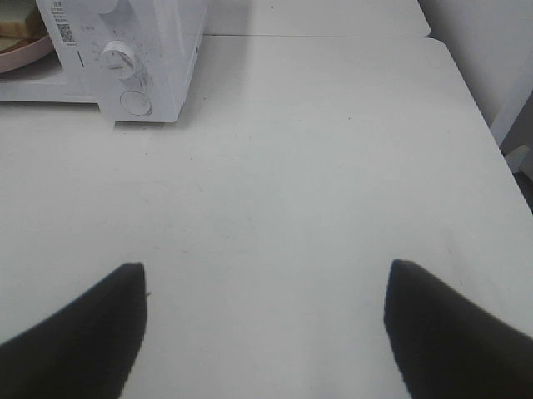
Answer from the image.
Does the round button at (136,103) fit in 5 centimetres of space side to side? Write 1 for yes and 0 for no.
1
How far from the camera would you say the round button at (136,103) is? [cm]
50.3
